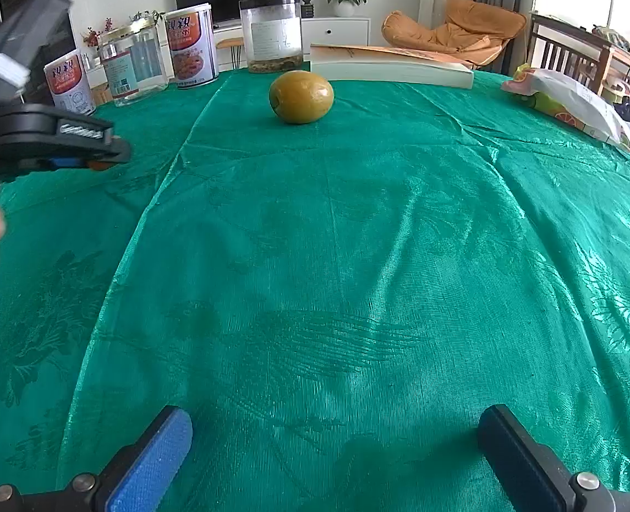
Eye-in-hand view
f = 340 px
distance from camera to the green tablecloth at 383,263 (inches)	6.1
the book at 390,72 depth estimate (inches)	14.5
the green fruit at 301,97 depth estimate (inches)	9.9
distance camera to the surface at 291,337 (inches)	5.1
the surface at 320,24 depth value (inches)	84.9
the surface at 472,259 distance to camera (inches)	6.1
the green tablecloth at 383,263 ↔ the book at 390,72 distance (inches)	12.6
